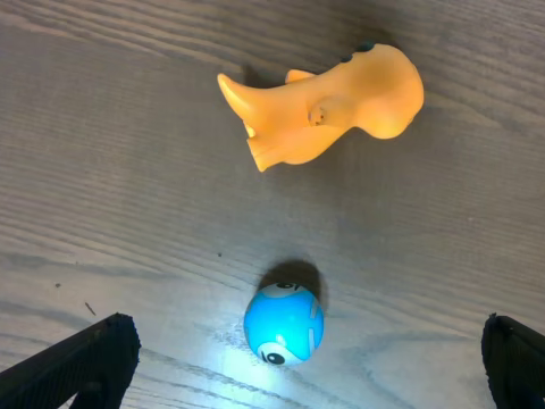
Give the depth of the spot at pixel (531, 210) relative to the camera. 0.295 metres
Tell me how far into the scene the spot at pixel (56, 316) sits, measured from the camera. 0.321 metres
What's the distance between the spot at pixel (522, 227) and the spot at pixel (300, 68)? 0.235 metres
